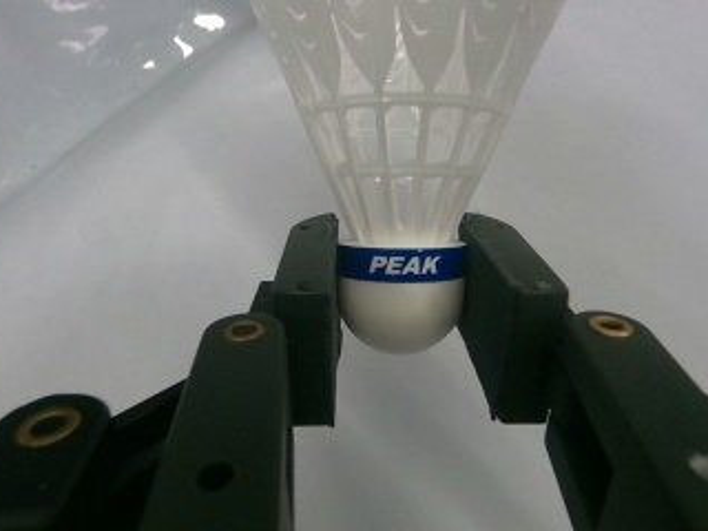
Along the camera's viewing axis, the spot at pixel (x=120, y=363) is 15.6 centimetres out.
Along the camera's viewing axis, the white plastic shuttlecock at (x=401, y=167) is 7.9 centimetres out.
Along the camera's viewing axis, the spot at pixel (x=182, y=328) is 15.9 centimetres out.
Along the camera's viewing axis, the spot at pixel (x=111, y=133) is 18.4 centimetres out.
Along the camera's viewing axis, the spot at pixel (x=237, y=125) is 18.1 centimetres out.
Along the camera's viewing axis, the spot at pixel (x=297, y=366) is 7.7 centimetres out.
